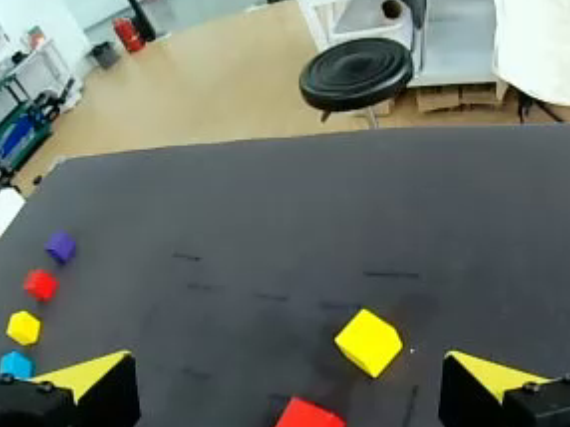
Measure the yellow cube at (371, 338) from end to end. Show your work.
Actual span ~ 3.5 cm
Opposite edges: (352, 362), (387, 321)
Span in pixels = sqrt((387 - 352)**2 + (362 - 321)**2) = 54 px
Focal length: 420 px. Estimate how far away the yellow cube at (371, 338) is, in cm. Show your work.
Distance = focal length * actual span / span in pixels = 420 * 3.5 / 54 = 27.2 cm
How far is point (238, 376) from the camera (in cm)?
31.5
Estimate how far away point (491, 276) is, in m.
0.288
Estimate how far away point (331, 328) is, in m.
0.315
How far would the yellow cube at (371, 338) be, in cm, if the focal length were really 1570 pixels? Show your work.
Distance = focal length * actual span / span in pixels = 1570 * 3.5 / 54 = 101.8 cm
